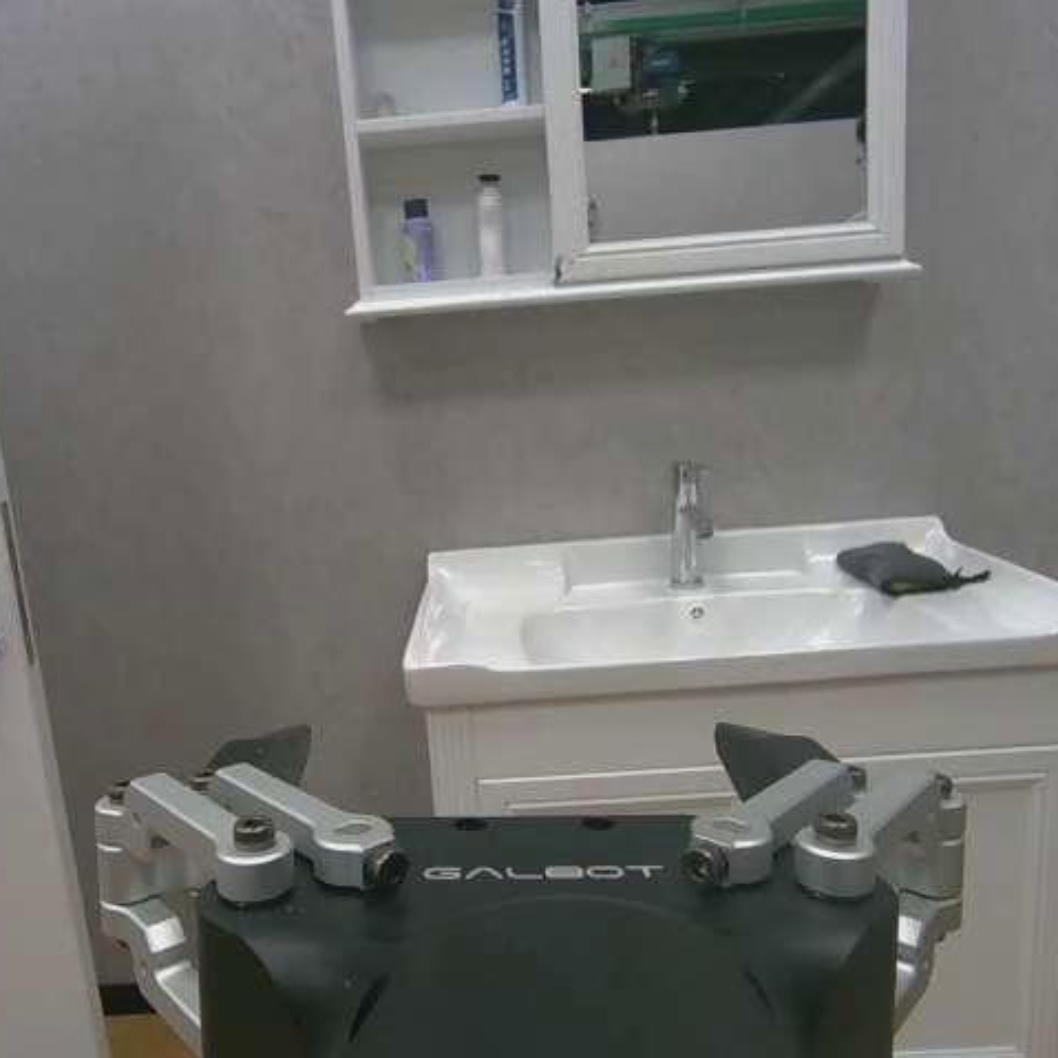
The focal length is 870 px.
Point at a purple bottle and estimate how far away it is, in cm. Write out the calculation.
Pixel: (418, 237)
Opposite edges: (411, 199), (423, 282)
Apparent span = √((423 - 411)² + (282 - 199)²) = 84 px
Real span ≈ 10.9 cm
Distance = focal length · real span / apparent span = 870 · 10.9 / 84 = 112.9 cm
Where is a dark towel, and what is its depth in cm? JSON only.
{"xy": [886, 564], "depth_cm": 115.5}
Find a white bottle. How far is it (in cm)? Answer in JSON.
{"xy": [489, 199], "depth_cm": 114.8}
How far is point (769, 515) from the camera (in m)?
1.26
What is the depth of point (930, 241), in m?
1.18
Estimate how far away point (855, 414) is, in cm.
123.0
